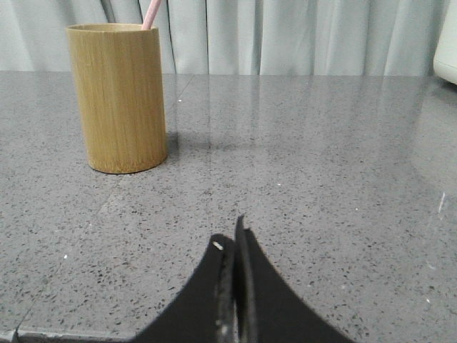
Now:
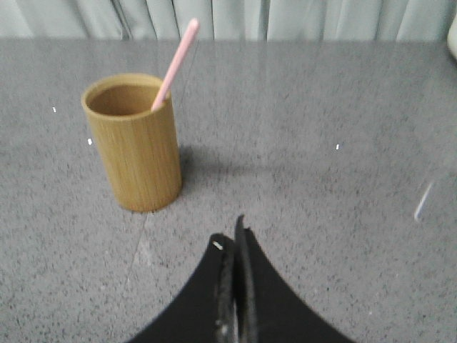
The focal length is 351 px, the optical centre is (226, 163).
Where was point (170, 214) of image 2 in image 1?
[150, 175]
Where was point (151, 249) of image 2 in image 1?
[123, 201]
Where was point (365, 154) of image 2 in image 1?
[366, 138]
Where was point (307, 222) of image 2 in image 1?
[307, 182]
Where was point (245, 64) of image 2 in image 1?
[239, 87]
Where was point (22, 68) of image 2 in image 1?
[16, 86]
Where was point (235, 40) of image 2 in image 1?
[229, 74]
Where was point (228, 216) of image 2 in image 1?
[216, 177]
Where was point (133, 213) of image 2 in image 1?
[107, 174]
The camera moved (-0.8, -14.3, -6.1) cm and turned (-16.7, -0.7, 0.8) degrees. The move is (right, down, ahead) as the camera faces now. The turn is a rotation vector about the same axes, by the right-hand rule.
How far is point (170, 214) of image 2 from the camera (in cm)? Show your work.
Match in image 1: (150, 175)
Lens distortion: small
Corrected for the turn = (150, 175) rotated by (16.7, 0.7, -0.8) degrees = (152, 72)
Shift in y = 72 - 214 = -142 px
Pixels from centre = 72 - 163 = -91 px
Depth = (focal length * move down - pixels from centre * move ahead) / shift = (351 * (-14.3) - (-91) * (-6.1)) / (-142) = (-5019.3 - 555.1) / (-142) = -5574.4 / (-142) = 39.3 cm
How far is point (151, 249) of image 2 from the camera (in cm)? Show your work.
Match in image 1: (123, 201)
Lens distortion: small
Corrected for the turn = (123, 201) rotated by (16.7, 0.7, -0.8) degrees = (126, 99)
Shift in y = 99 - 249 = -150 px
Pixels from centre = 99 - 163 = -64 px
Depth = (focal length * move down - pixels from centre * move ahead) / shift = (351 * (-14.3) - (-64) * (-6.1)) / (-150) = (-5019.3 - 390.4) / (-150) = -5409.7 / (-150) = 36.1 cm
